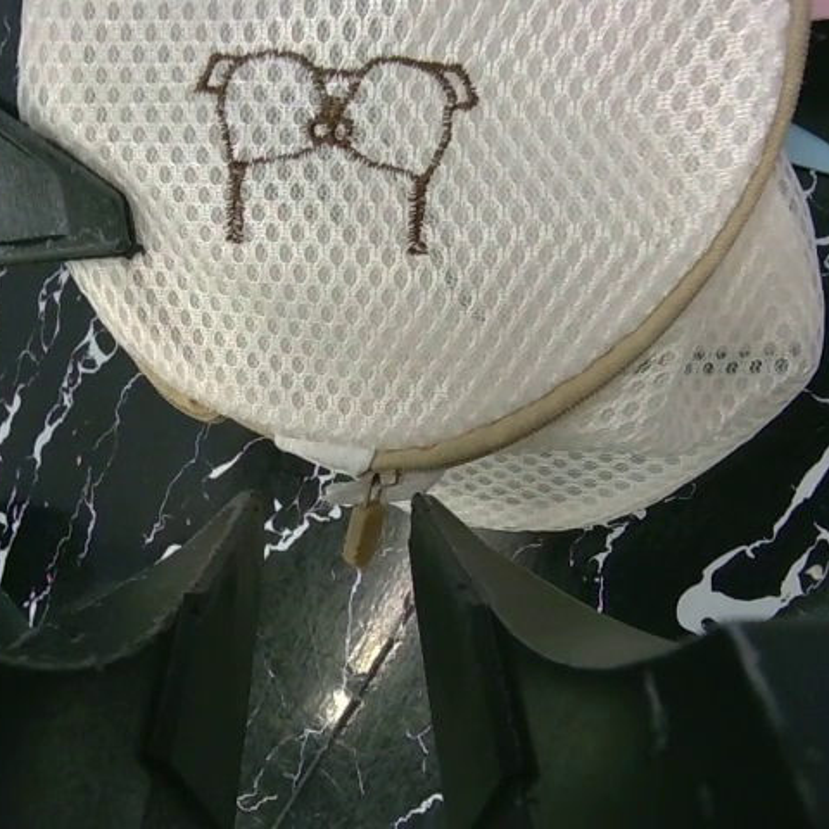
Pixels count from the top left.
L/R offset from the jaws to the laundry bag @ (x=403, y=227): right by 0.6 inches
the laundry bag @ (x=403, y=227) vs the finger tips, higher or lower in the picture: higher
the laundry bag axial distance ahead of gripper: 1.5 inches
